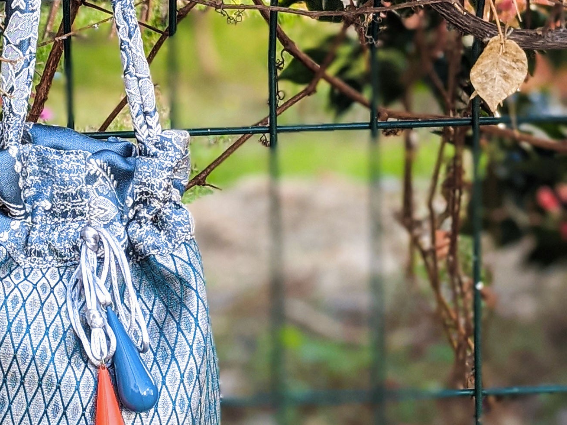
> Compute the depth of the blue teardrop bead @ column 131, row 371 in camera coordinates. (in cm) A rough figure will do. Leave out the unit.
72
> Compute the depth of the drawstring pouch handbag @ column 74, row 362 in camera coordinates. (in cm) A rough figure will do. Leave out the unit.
72
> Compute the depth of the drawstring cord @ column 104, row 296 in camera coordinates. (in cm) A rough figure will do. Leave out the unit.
72
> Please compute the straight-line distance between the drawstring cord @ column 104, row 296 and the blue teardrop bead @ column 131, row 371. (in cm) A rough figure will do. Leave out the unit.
3
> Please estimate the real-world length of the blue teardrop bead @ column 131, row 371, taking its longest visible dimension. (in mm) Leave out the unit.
44
